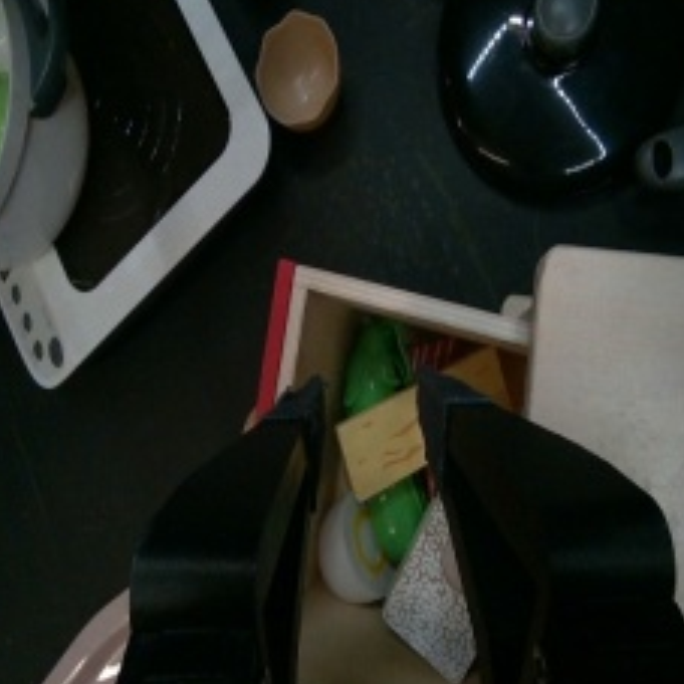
Q: Which one's further back, the small wooden bowl located at x=302, y=70 or the black pot lid located at x=564, y=76?
A: the small wooden bowl
B: the black pot lid
A: A: the small wooden bowl
Q: From this photo, how wide is the small wooden bowl located at x=302, y=70?
A: 2.7 cm
B: 7.4 cm
C: 4.4 cm
D: 12.2 cm
A: C: 4.4 cm
Q: Roughly how far is the black pot lid located at x=564, y=76 from the small wooden bowl located at x=302, y=70 in the actual scene?
A: 21.1 cm
B: 13.2 cm
C: 8.2 cm
D: 33.9 cm
A: B: 13.2 cm
